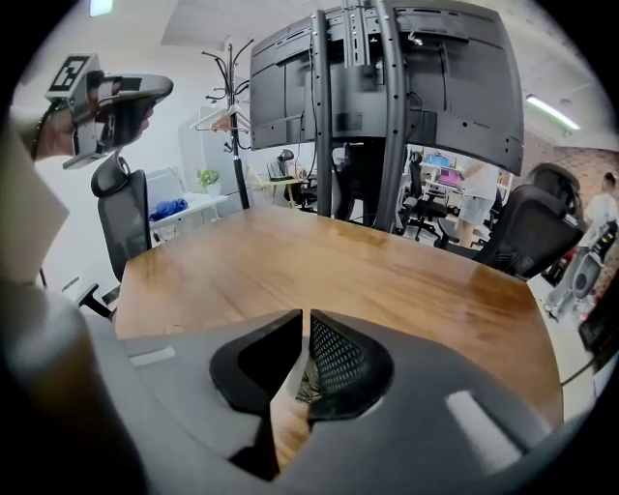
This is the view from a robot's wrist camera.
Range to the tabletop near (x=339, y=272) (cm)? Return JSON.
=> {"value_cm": 25.2}
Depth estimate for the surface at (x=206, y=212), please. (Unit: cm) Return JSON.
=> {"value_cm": 112.6}
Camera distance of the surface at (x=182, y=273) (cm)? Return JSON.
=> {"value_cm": 25.0}
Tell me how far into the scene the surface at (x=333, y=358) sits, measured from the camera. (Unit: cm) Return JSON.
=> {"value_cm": 7.5}
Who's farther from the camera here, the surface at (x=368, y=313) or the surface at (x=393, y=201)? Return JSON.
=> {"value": "surface at (x=393, y=201)"}
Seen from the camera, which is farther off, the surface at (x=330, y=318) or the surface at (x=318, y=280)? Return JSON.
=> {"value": "surface at (x=318, y=280)"}
